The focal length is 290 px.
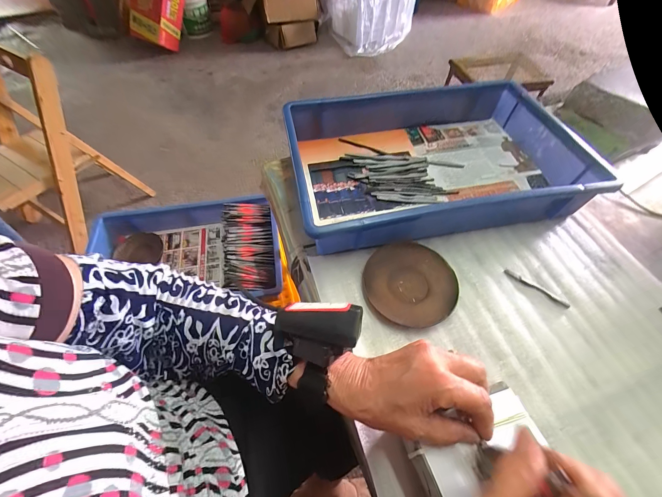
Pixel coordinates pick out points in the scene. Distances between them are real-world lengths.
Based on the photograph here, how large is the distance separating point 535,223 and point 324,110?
0.377 m

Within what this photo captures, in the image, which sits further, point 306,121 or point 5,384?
point 306,121

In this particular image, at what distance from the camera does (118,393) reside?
197 millimetres

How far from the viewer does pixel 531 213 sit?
41.1 centimetres

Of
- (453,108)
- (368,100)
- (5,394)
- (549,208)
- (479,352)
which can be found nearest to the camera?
(5,394)

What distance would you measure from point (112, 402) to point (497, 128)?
0.683m

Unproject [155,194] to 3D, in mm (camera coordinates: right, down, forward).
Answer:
(-741, -227, 1228)

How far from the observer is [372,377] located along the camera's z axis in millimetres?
233

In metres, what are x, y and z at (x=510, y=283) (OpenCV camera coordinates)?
(0.234, 0.045, 0.381)

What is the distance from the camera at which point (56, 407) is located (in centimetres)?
15.6

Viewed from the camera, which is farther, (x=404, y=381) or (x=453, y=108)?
(x=453, y=108)

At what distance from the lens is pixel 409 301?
36.4 cm

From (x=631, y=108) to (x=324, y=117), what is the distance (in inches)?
22.25

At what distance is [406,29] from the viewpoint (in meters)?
2.070

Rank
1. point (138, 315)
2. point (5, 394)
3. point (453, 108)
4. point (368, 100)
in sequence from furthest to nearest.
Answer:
point (453, 108) > point (368, 100) > point (138, 315) > point (5, 394)

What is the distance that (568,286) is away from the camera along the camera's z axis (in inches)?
14.88

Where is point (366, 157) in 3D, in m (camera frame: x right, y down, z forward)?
(0.062, -0.159, 0.509)

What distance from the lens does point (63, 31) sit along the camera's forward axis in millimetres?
1903

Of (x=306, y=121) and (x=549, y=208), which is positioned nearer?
(x=549, y=208)

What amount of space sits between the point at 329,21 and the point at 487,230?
6.908 feet

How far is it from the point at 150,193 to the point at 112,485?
50.27 inches

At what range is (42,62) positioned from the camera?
0.753 meters

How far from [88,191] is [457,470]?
1586 millimetres
